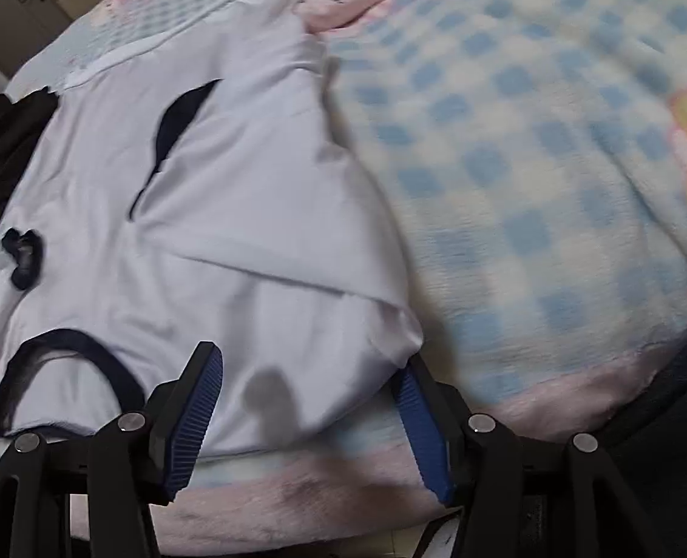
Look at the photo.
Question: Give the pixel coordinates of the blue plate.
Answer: I can't answer that: there isn't a blue plate in the photo.

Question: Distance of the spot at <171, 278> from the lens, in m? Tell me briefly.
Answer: The spot at <171, 278> is at a depth of 0.147 m.

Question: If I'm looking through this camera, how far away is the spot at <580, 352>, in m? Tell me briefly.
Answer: The depth at the spot at <580, 352> is 0.105 m.

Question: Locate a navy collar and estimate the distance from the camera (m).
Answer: <72, 363>, 0.161 m

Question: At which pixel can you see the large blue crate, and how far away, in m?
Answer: No large blue crate in view, so I can't say.

